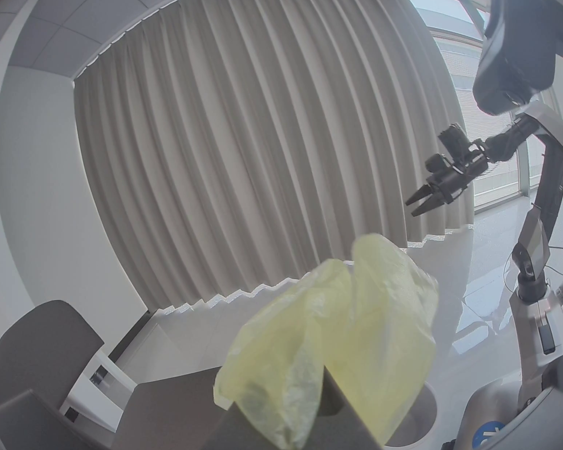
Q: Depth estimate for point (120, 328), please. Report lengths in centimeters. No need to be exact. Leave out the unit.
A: 125
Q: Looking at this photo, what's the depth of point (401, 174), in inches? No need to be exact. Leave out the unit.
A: 51
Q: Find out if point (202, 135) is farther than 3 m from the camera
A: nope
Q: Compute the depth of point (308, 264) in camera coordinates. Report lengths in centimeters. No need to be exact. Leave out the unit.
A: 153
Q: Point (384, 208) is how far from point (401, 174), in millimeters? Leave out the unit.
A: 311
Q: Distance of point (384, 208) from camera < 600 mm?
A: nope
